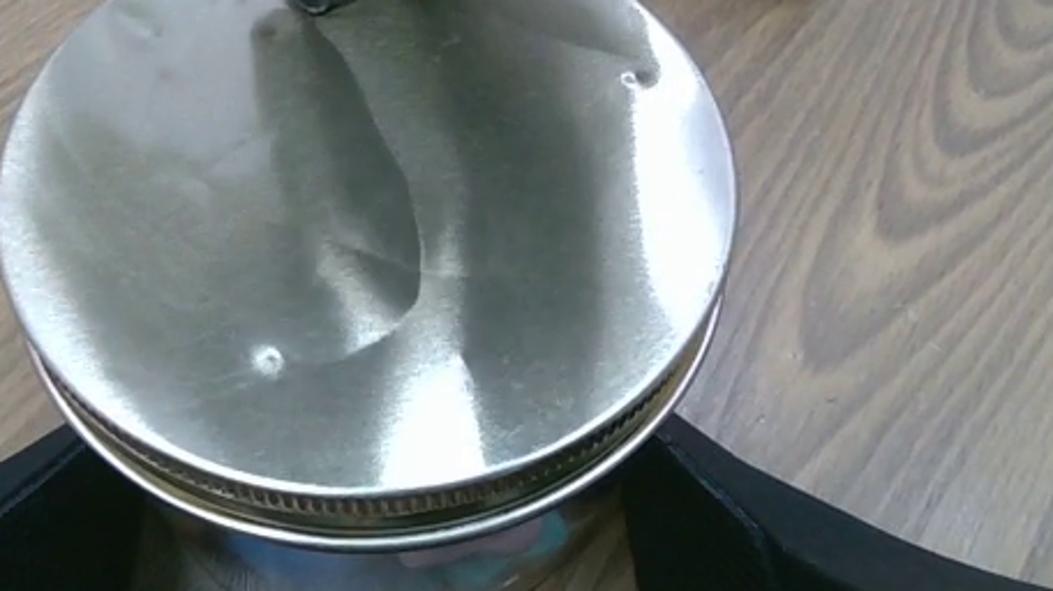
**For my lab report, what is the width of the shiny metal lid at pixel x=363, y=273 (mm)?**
77 mm.

